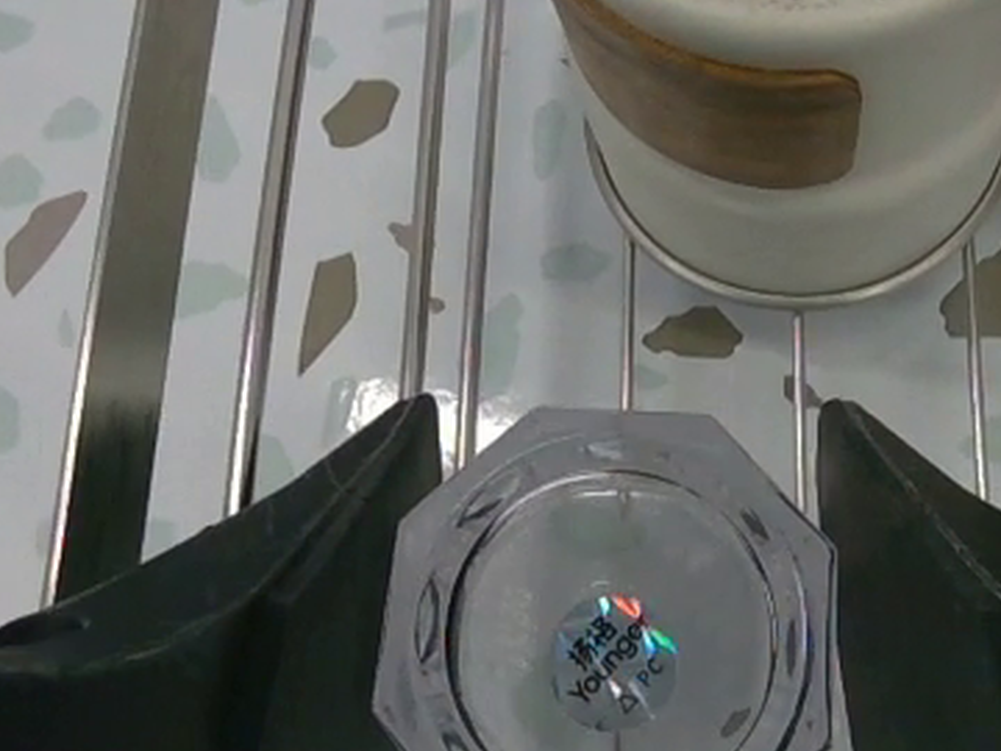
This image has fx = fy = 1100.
Looking at the picture, what's the actual width of the small round sticker at (613, 657)? Answer: 0.5 in.
